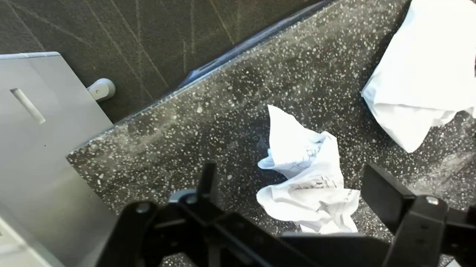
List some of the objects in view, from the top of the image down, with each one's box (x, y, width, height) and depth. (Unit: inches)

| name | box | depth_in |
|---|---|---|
| crumpled white paper | [362, 0, 114, 152] | 8.6 |
| gray metal cabinet | [0, 52, 115, 214] | 29.6 |

